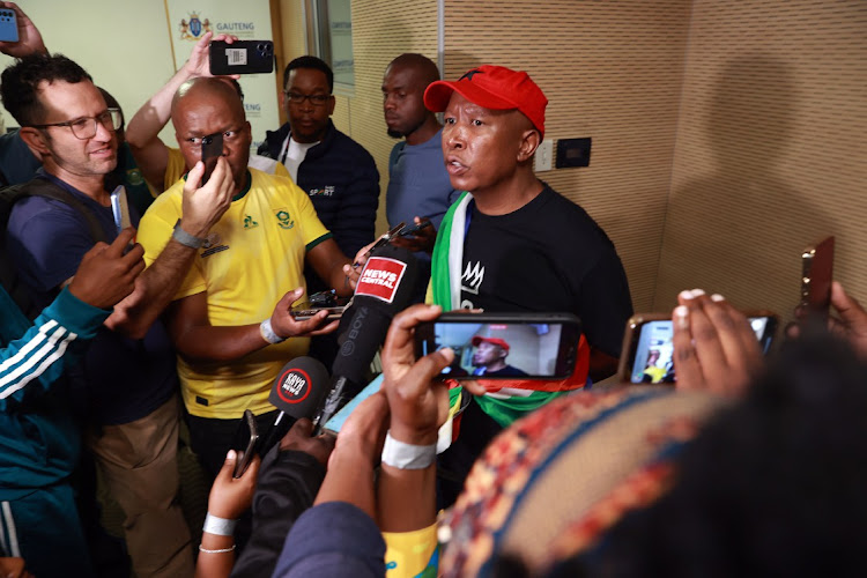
Operator: Could a parallel gripper set to 0.1 meters close around the black microphone at (370, 321)? Yes or no?
Robot: Yes.
Operator: How wide does the white wristband at (407, 454) measure?
Robot: Approx. 0.025 meters.
Operator: To pick up the black phone case at (242, 57), how wide is it across?
Robot: Approx. 0.073 meters.
Operator: So how far away from us is the black microphone at (370, 321) in this picture?
Robot: Approx. 0.875 meters.
Operator: How long is the black phone case at (242, 57)?
Robot: Approx. 0.140 meters.
